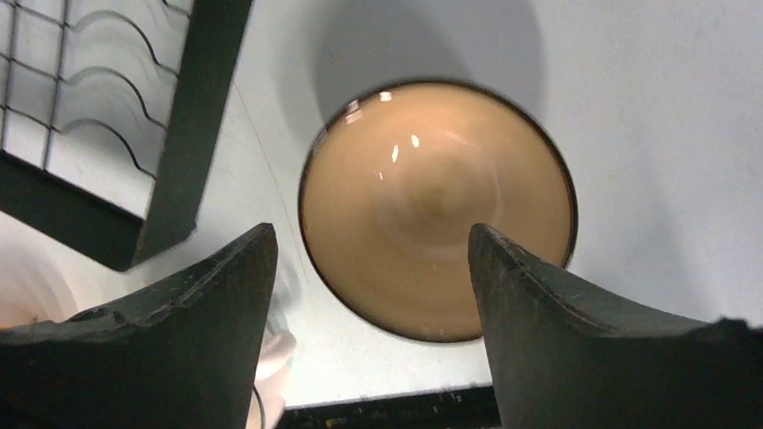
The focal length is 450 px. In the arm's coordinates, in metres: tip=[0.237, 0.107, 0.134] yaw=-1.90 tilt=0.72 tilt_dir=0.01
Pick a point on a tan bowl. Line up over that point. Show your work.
Tan bowl: pixel (434, 160)
Spot straight below the gripper: (427, 172)
Offset right in the image ≈ 0.004 m
Offset up in the image ≈ 0.007 m
Image right, in the arm's axes = (cos(yaw), sin(yaw)) = (cos(-1.90), sin(-1.90)) = (-0.323, -0.946)
Image up, in the arm's axes = (-sin(yaw), cos(yaw)) = (0.946, -0.323)
Move = offset right × image right + offset up × image up = 0.004 × (-0.323, -0.946) + 0.007 × (0.946, -0.323) = (0.005, -0.006) m
New position = tip + move = (0.237, 0.107) + (0.005, -0.006) = (0.242, 0.101) m
Distance to move = √(0.005² + (-0.006)²) = 0.008 m
Already lined up (within 0.02 m)? 0.008 < 0.02, so yes
